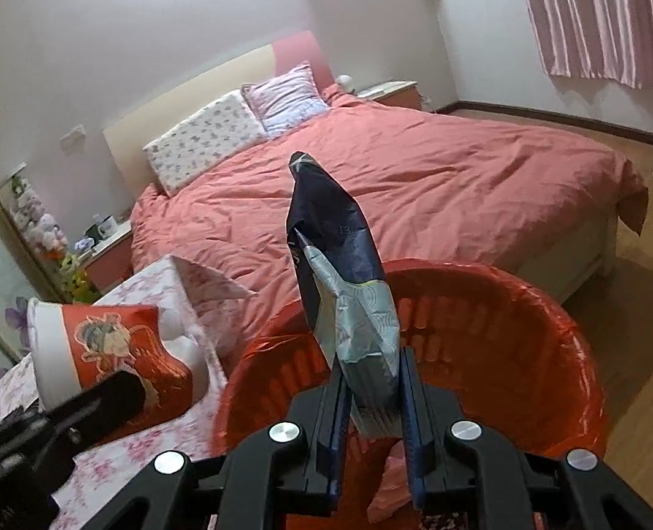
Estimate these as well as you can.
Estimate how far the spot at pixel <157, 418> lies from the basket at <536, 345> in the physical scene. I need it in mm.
Around 253 mm.

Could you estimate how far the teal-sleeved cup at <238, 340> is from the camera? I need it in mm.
I don't see any teal-sleeved cup in this image.

